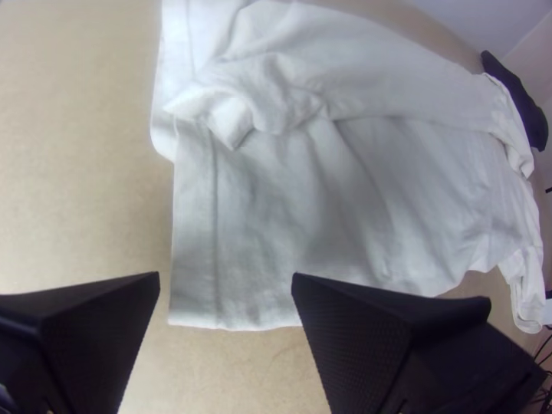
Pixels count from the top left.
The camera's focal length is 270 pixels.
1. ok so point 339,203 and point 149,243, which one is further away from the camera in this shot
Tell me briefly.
Point 339,203 is more distant.
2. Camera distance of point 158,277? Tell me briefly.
Somewhere near 0.098 meters.
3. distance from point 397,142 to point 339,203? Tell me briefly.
~0.092 meters
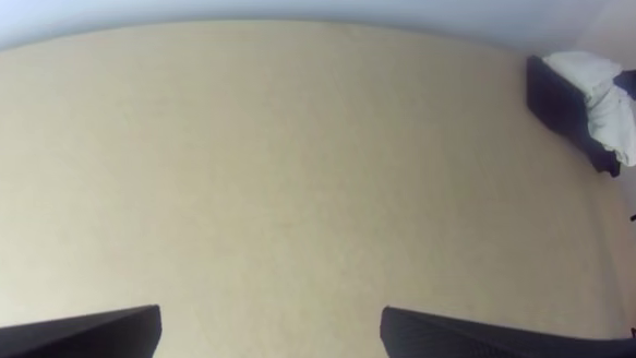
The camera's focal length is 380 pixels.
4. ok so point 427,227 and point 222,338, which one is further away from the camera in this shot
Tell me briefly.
Point 427,227 is more distant.
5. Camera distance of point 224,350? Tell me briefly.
Somewhere near 0.287 meters.
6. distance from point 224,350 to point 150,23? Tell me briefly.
~0.517 meters
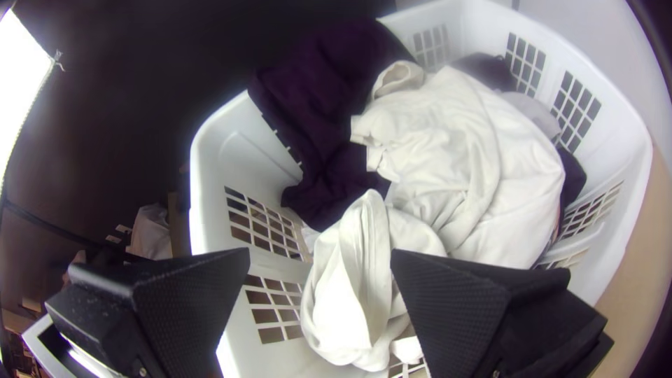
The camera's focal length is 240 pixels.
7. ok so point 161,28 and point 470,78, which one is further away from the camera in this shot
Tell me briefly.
Point 470,78 is more distant.
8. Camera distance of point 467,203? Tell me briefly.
Somewhere near 0.217 meters.
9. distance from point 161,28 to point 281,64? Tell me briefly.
~0.202 meters
